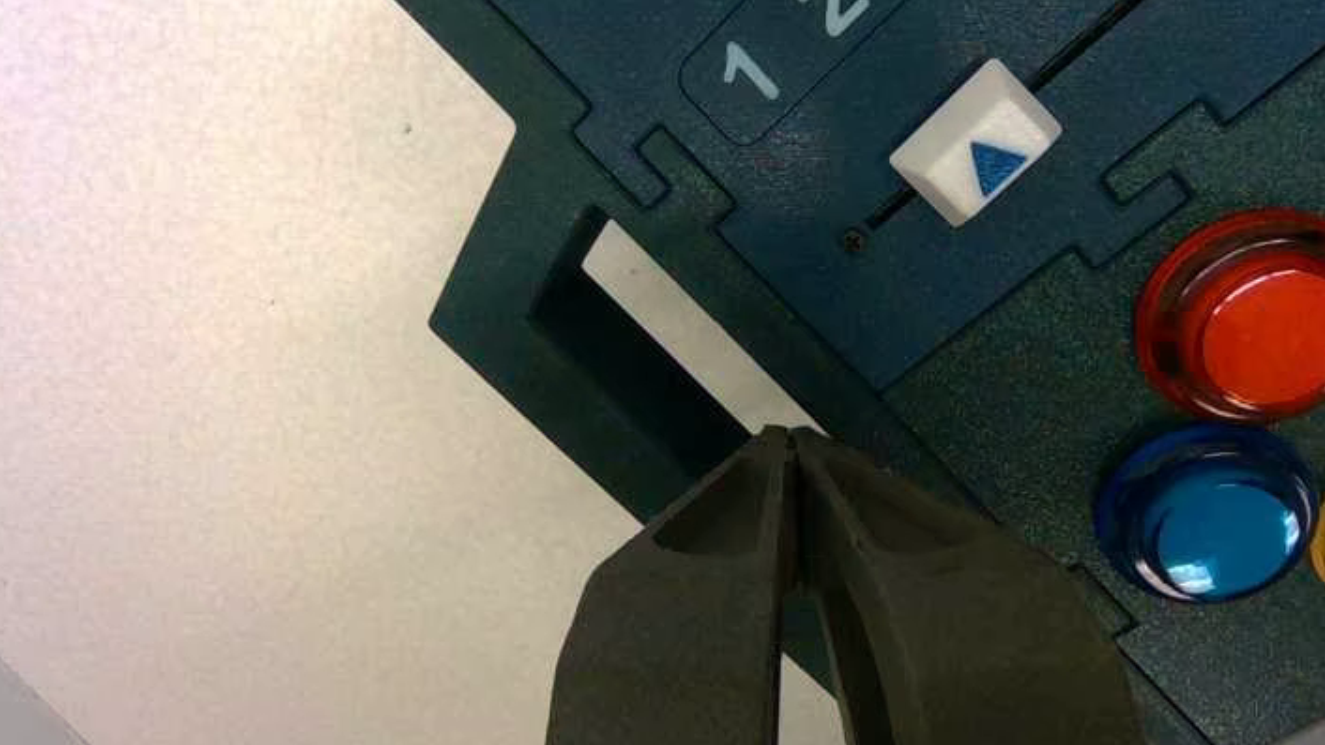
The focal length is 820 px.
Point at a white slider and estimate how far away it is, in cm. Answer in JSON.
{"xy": [976, 141], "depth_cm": 9.8}
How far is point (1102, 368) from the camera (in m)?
0.123
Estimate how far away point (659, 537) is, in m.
0.092
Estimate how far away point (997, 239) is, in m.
0.117
